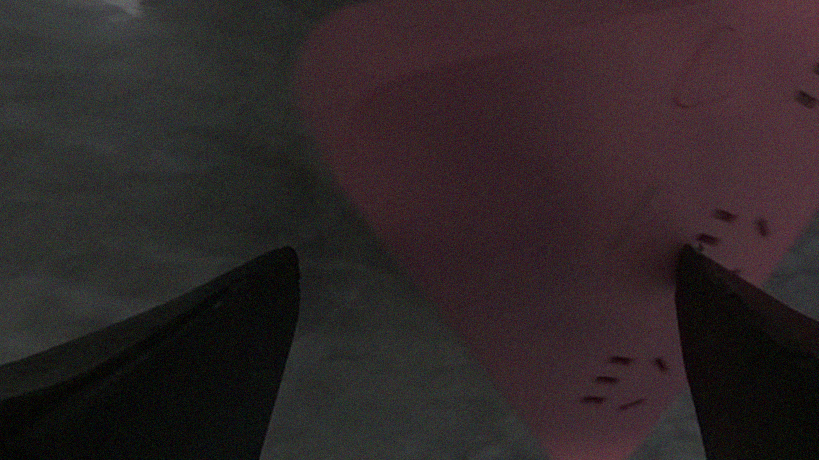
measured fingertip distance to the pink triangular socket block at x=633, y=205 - 0.037 metres.
